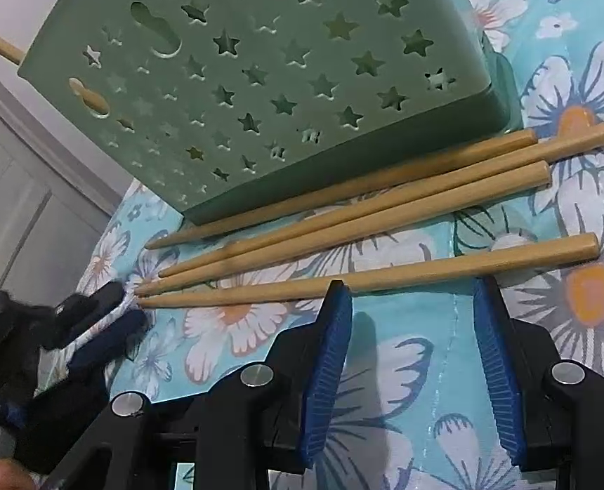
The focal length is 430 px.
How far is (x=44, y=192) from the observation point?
4.986 ft

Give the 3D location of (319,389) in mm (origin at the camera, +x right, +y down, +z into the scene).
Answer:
(3, 30, 87)

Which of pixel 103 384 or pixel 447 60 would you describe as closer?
pixel 447 60

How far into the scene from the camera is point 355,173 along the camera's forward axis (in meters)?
0.17

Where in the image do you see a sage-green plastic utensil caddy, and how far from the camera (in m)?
[263, 58], 0.132 m

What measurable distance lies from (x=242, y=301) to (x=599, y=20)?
184mm

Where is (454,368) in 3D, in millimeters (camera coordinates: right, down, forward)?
(38, 33, 104)

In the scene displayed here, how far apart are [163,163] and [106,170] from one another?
4.705ft

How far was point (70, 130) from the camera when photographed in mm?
1335

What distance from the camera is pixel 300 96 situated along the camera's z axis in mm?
142

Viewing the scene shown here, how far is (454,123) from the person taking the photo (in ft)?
0.45

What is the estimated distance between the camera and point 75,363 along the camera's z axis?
0.22 metres

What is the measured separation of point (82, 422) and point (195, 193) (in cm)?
15.8

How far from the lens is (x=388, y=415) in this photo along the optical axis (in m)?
0.11

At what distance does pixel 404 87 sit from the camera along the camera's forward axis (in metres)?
0.13

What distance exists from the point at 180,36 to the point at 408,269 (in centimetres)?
10.6

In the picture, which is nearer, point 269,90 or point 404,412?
point 404,412

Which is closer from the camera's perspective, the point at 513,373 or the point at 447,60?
the point at 513,373
